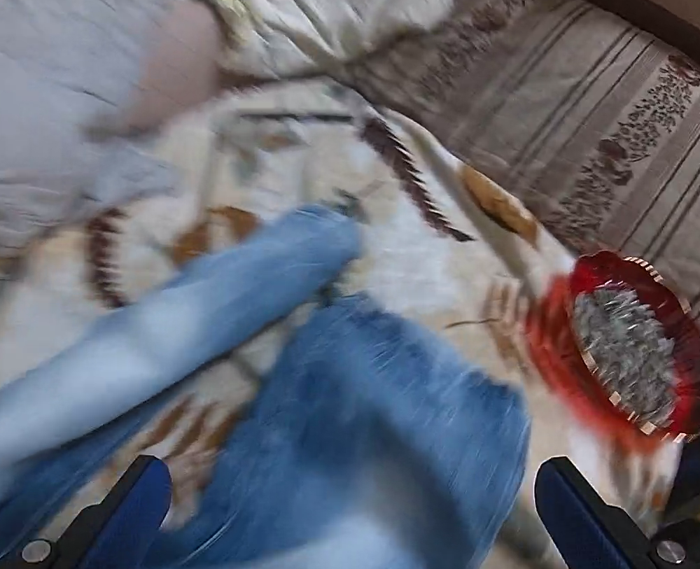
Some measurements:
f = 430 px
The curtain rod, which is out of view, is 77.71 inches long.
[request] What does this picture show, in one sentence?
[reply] It shows a slightly blurry view of blue denim jeans spread on a patterned blanket, with a red dish of greyish material beside them and two gripper tips at the bottom.
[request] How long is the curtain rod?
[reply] The curtain rod is 77.71 inches long.
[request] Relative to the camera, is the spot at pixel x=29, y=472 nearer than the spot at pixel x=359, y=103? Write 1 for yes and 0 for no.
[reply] 1
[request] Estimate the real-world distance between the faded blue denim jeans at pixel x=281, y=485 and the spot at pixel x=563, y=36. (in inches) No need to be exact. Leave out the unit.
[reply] 24
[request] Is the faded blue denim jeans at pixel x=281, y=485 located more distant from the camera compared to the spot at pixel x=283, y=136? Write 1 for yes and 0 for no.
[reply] 0
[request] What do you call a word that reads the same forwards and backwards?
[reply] A palindrome
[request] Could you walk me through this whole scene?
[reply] A pair of faded blue jeans lies across a cream blanket with brown and orange leaf-like patterns. A red dish with a gold-trimmed rim holding something greyish sits to the right, near brown striped fabric with a floral design, and pale fabric is bunched at the upper left. The dark tips of a gripper show at the bottom, and the picture is a bit blurry.
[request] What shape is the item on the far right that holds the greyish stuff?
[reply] Rounded, like an oval bowl
